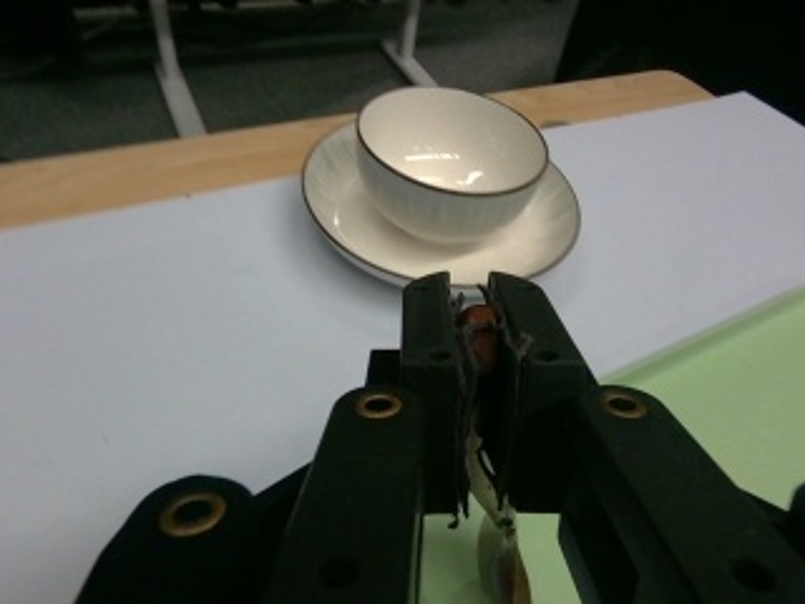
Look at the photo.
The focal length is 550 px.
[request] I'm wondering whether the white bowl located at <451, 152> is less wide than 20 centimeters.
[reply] Yes.
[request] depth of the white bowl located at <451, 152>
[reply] The camera is separated from the white bowl located at <451, 152> by 366 millimeters.
